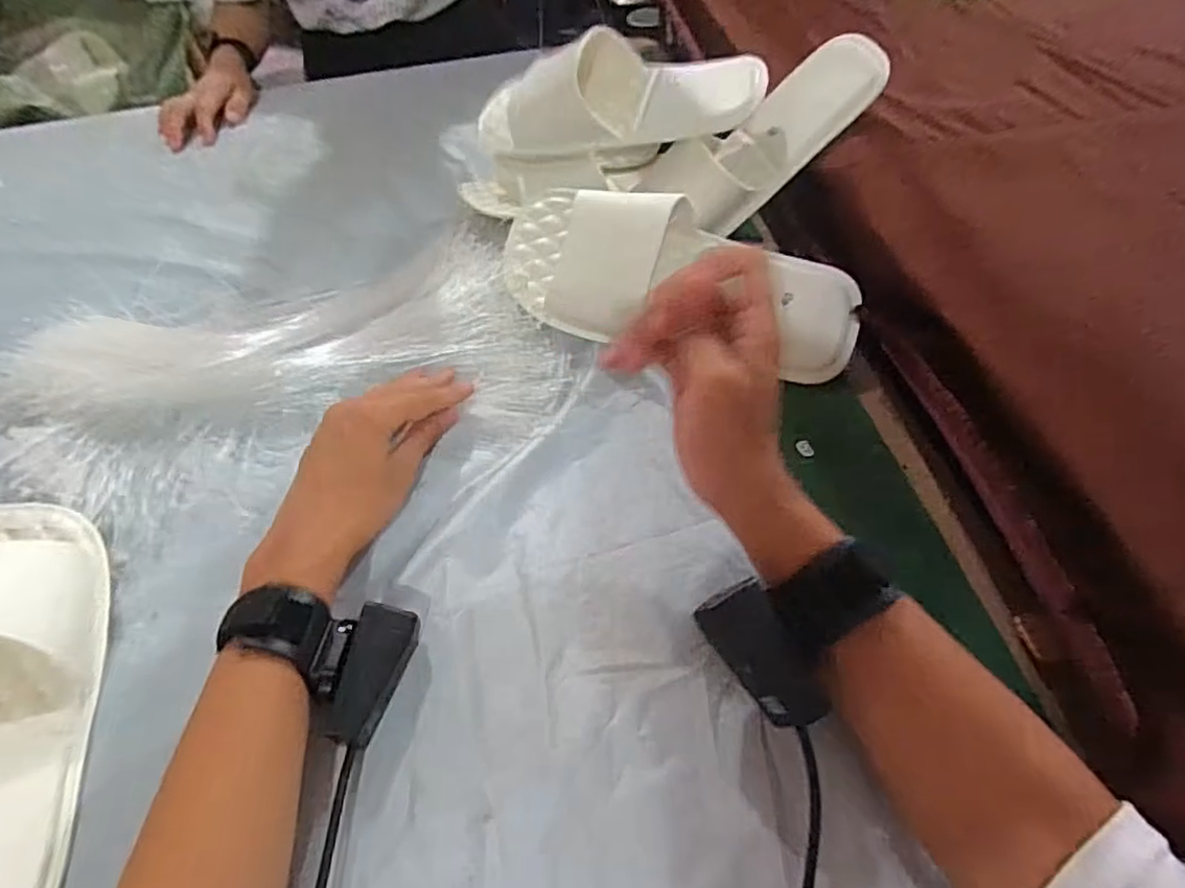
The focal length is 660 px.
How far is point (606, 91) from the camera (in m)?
0.518
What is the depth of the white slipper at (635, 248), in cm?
49.2
